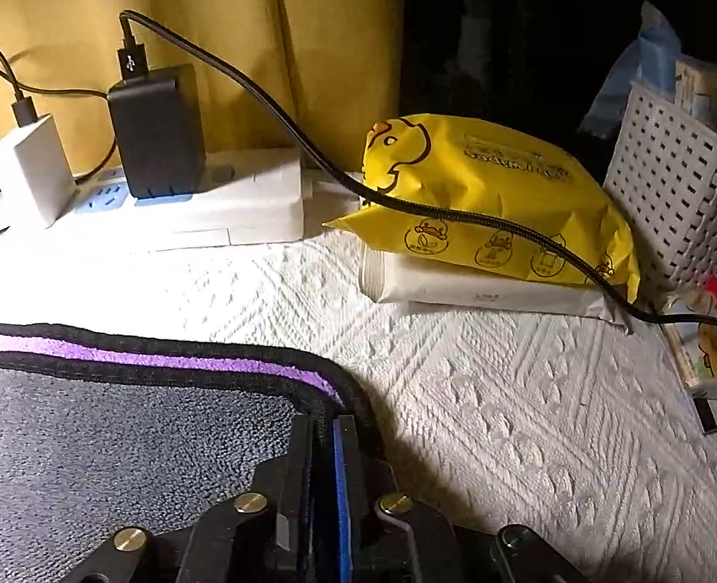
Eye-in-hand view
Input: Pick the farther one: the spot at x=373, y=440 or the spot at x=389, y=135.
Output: The spot at x=389, y=135
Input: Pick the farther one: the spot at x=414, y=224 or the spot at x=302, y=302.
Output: The spot at x=302, y=302
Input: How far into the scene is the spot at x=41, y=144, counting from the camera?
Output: 15.5 cm
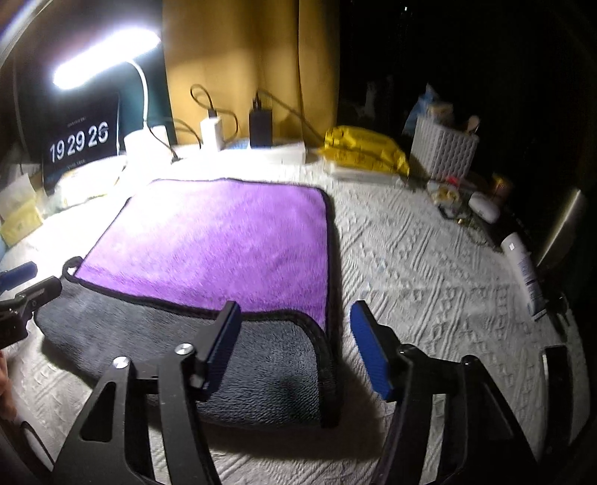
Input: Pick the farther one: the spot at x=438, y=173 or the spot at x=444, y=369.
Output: The spot at x=438, y=173
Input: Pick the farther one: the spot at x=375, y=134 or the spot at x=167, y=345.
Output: The spot at x=375, y=134
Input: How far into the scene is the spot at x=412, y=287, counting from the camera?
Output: 20.1 cm
